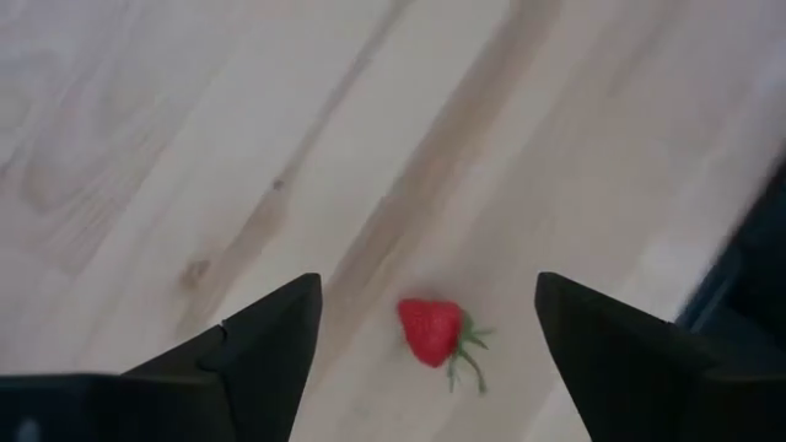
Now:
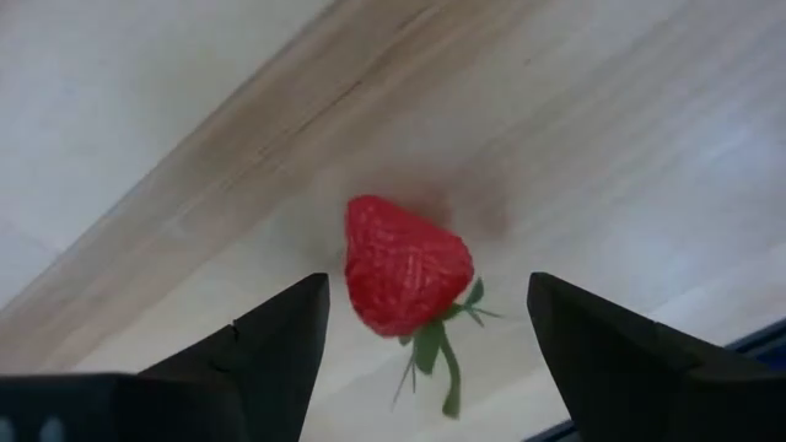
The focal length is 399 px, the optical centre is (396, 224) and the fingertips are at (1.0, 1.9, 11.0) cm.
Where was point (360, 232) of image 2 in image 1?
[406, 317]
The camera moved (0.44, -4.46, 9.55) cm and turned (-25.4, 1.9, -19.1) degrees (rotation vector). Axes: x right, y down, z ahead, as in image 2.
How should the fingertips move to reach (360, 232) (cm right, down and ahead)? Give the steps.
In image 1: (406, 317)
Lens distortion: small
Corrected for the turn = (406, 317) rotated by (25.4, -1.9, 19.1) degrees = (392, 136)
Disparity in y = 136 - 232 = -96 px
Pixels from centre = 136 - 224 = -88 px
Depth = (focal length * move down - pixels from centre * move ahead) / disparity = (399 * (-4.46) - (-88) * 9.55) / (-96) = (-1779.54 - (-840.4)) / (-96) = -939.14 / (-96) = 9.8 cm
Right of the camera = (x - centre x) * depth / focal length = (360 - 396) * 9.8 / 399 = -0.9 cm
Down from the camera = (y - centre y) * depth / focal length = (232 - 224) * 9.8 / 399 = 0.2 cm
Offset = (right, down, depth) - fingertips = (-0.9, 0.2, 9.8) - (1.0, 1.9, 11.0) = (-1.9, -1.7, -1.2) cm
If I closed now, would that point be between the fingertips? no
